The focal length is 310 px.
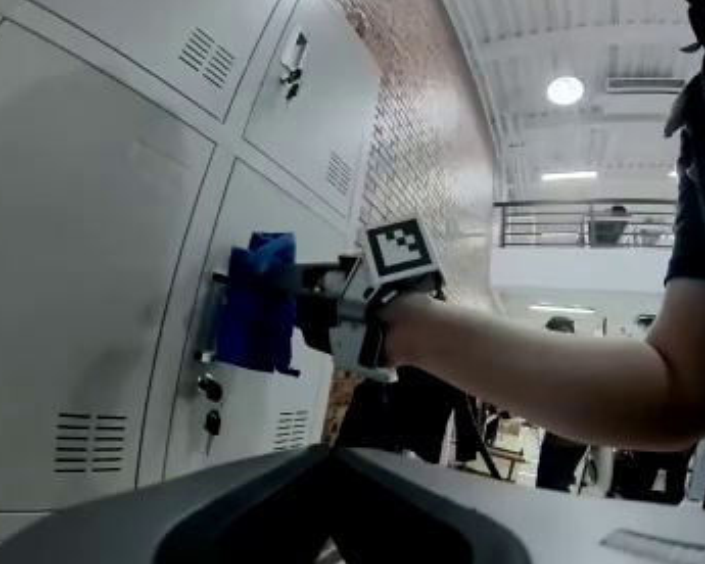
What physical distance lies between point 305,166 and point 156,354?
1.145ft

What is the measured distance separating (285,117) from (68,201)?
0.322 metres

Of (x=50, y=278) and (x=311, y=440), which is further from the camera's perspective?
(x=311, y=440)

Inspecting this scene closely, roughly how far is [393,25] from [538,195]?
14.252ft

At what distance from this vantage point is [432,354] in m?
0.286

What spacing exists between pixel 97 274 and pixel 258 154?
25.4 cm

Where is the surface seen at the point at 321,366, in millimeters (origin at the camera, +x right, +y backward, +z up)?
(-51, -510, -145)

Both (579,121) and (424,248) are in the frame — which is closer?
(424,248)

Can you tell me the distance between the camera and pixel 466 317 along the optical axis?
0.285 metres

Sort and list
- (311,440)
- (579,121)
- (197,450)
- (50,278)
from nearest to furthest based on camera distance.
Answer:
(50,278)
(197,450)
(311,440)
(579,121)

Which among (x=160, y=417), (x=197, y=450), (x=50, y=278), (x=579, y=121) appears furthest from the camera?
(x=579, y=121)

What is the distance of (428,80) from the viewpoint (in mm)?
2394

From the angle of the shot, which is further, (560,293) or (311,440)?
(560,293)

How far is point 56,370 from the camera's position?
0.190 m

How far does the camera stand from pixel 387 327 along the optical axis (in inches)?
11.59

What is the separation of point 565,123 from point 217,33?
18.093 ft

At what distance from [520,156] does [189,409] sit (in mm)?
5829

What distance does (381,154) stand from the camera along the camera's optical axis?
1665 mm

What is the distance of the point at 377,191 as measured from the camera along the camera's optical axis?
1.614m

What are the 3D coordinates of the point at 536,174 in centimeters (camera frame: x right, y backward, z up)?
(322.0, -491.2, 189.5)

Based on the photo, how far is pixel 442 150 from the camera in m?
2.595

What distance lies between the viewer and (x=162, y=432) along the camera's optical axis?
271 millimetres

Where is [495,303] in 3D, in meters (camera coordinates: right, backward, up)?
(2.355, -4.862, -0.334)
